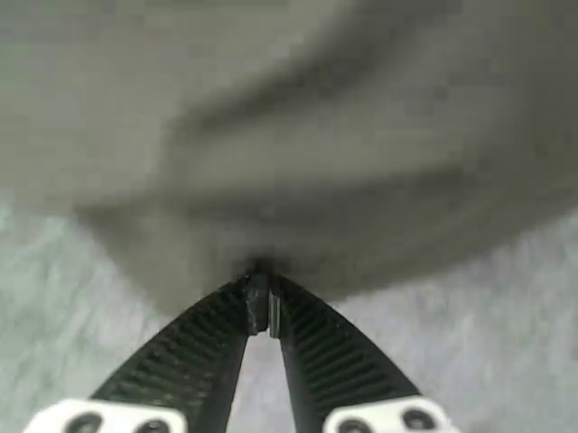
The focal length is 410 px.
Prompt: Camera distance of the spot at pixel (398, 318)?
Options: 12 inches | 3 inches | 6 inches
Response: 6 inches

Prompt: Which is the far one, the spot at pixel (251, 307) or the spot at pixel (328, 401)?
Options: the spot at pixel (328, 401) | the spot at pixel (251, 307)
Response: the spot at pixel (251, 307)

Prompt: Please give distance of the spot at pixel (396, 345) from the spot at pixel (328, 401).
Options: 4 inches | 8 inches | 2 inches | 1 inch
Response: 4 inches

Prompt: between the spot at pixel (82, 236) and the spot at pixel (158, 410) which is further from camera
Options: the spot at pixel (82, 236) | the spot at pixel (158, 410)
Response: the spot at pixel (82, 236)

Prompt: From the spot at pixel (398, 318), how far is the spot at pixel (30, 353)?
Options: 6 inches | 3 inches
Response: 6 inches

